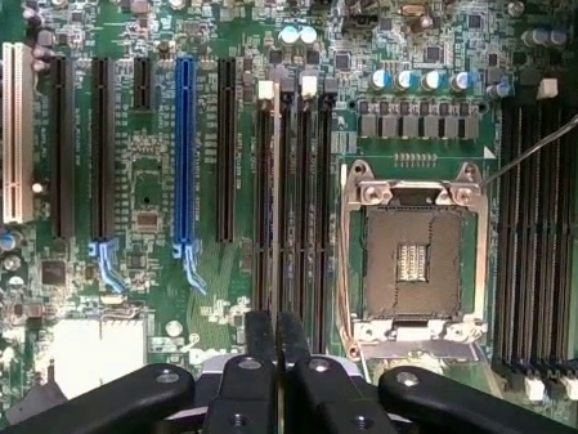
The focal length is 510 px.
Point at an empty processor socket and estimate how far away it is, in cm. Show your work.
Pixel: (412, 267)
Edge pixels: (416, 207), (416, 317)
Span in the image = 317 - 207 = 110 px
Physical span ≈ 5.6 cm
Distance = focal length · physical span / span in the image = 510 · 5.6 / 110 = 26.0 cm
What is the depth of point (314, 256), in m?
0.254
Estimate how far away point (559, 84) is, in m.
0.251
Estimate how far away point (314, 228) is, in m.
0.253
